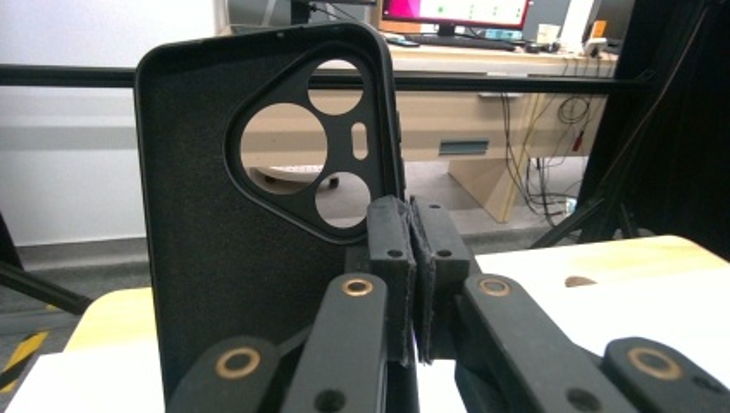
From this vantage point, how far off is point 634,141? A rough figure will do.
49 in
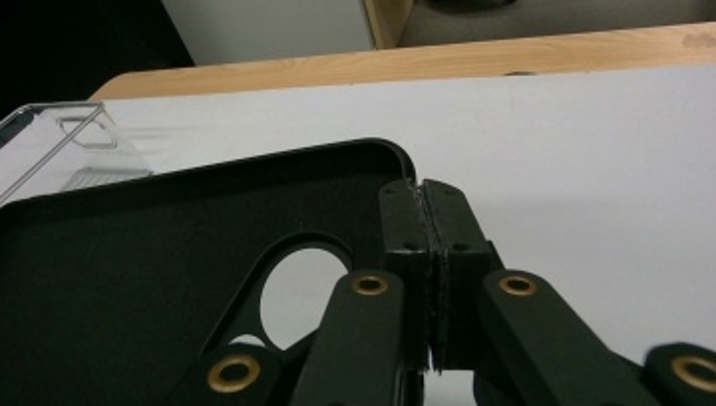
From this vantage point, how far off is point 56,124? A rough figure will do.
15 in
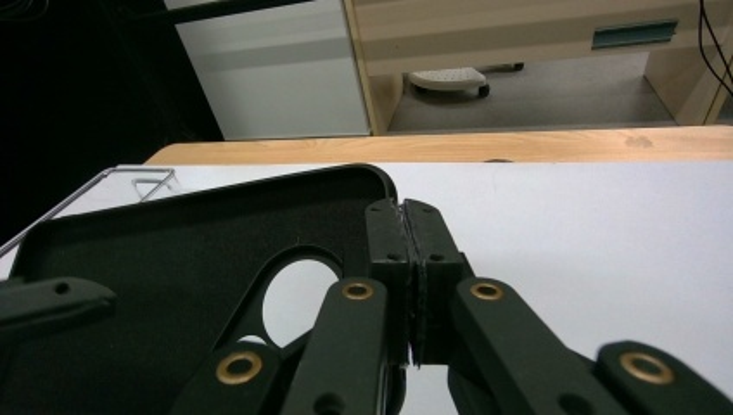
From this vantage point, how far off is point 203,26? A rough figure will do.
59 in
